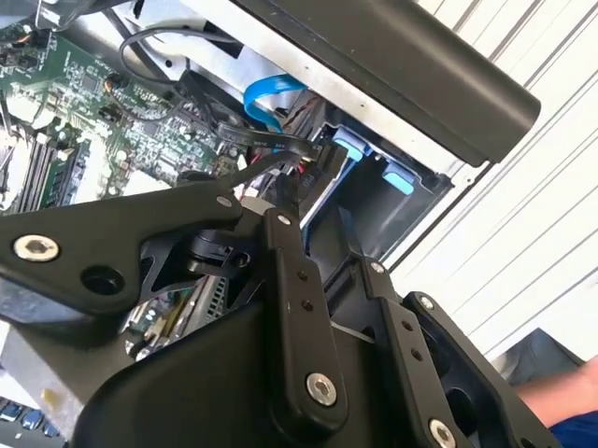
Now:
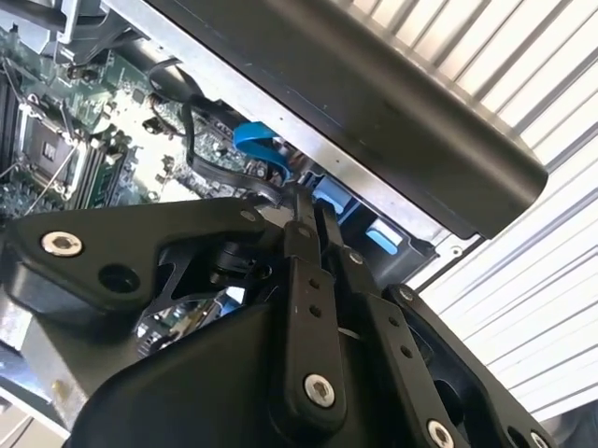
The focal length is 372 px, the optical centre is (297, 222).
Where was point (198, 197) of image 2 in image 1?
[168, 186]
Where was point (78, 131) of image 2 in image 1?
[15, 127]
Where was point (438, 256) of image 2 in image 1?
[453, 186]
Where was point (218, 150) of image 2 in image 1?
[186, 133]
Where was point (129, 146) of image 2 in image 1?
[79, 140]
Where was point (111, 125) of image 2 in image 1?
[56, 118]
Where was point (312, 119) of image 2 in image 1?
[338, 65]
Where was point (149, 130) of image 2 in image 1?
[107, 117]
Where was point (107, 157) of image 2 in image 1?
[59, 152]
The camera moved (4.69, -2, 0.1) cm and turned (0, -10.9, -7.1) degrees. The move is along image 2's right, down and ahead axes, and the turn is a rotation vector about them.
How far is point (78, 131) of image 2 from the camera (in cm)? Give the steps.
Same point in image 1: (15, 127)
Lens distortion: small
Corrected for the turn = (15, 127) rotated by (0, 10.9, 7.1) degrees = (125, 111)
Disparity in x = 125 - 78 = 47 px
Pixels from centre = 125 - 297 = -172 px
Depth = (focal length · move right - pixels from centre · move ahead) / disparity = (372 · 4.69 - (-172) · 0.1) / 47 = (1744.68 - (-17.2)) / 47 = 1761.88 / 47 = 37.5 cm
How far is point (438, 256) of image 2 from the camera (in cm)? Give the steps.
Same point in image 1: (453, 186)
Lens distortion: small
Corrected for the turn = (453, 186) rotated by (0, 10.9, 7.1) degrees = (548, 208)
Disparity in x = 548 - 438 = 110 px
Pixels from centre = 548 - 297 = 251 px
Depth = (focal length · move right - pixels from centre · move ahead) / disparity = (372 · 4.69 - 251 · 0.1) / 110 = (1744.68 - 25.1) / 110 = 1719.58 / 110 = 15.6 cm
